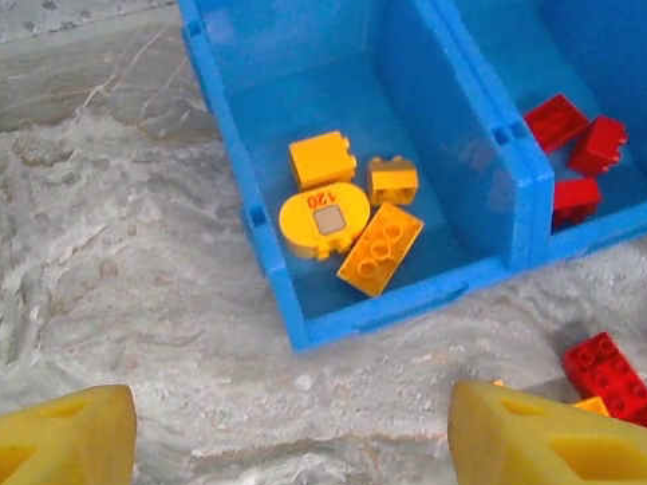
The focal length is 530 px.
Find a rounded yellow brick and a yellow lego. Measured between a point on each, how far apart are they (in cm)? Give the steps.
Rounded yellow brick: at (322, 220), depth ≈ 36.0 cm
Yellow lego: at (378, 253), depth ≈ 36.5 cm
Difference in the image plane ≈ 4.6 cm
Depth difference = 36.5 - 36.0 = 0.5 cm
Distance = sqrt(difference in the image plane^2 + depth difference^2) = sqrt(4.6^2 + 0.5^2) = 4.6 cm
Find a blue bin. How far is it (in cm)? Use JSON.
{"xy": [411, 36], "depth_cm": 34.8}
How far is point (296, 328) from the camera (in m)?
0.304
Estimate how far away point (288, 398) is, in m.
0.354
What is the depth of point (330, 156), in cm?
37.8
